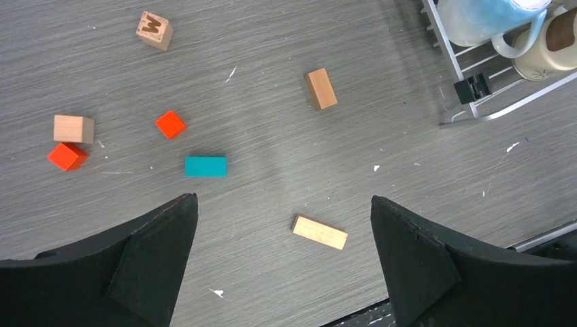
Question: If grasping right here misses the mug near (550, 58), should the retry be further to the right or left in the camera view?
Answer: right

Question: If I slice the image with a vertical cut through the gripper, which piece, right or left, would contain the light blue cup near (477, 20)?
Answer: right

